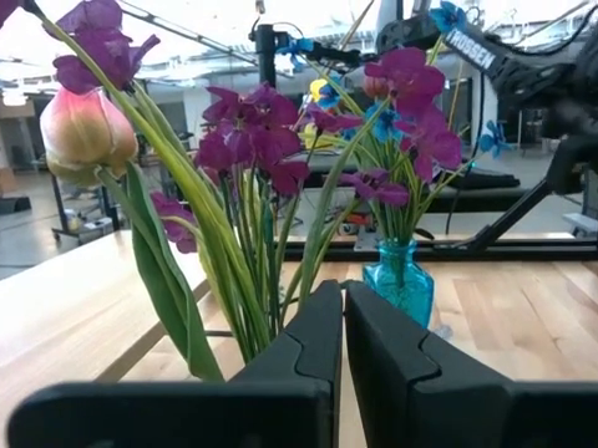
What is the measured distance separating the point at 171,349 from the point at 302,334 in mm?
475

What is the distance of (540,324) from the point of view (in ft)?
1.618

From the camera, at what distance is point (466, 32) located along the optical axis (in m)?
0.565

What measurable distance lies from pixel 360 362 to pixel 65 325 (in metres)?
0.605

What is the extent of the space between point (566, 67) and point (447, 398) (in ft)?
1.802

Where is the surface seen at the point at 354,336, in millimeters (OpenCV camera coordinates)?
(12, 25, 88)

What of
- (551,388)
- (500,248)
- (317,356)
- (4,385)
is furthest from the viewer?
(500,248)

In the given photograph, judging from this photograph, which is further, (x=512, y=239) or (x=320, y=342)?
(x=512, y=239)

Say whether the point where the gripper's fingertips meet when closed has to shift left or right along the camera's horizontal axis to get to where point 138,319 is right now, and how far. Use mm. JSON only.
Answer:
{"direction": "left", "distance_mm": 241}

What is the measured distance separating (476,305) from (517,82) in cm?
29.6

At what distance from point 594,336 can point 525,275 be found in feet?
0.602

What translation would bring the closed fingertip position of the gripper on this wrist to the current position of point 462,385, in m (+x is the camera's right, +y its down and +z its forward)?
(0.011, 0.002, -0.054)

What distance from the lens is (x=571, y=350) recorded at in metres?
0.438

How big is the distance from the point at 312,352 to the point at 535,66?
55.6 cm

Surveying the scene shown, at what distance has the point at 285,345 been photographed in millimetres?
68

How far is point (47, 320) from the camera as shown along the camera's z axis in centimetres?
59.2

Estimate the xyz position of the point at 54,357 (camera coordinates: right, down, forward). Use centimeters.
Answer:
(-29.7, 16.3, 48.9)

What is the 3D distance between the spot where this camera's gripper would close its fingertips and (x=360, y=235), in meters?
0.698

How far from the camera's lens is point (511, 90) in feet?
1.652

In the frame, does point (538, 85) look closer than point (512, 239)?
Yes

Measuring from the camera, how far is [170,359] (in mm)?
479

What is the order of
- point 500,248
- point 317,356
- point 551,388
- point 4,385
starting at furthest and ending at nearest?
point 500,248
point 4,385
point 317,356
point 551,388

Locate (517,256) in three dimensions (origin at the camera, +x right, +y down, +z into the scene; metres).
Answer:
(0.382, 0.058, 0.693)

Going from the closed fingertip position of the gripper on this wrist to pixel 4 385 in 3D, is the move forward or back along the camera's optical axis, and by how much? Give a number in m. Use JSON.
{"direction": "forward", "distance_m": 0.333}

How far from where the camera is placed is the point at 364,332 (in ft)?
0.263

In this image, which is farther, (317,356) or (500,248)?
(500,248)

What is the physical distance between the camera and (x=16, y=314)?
0.618m
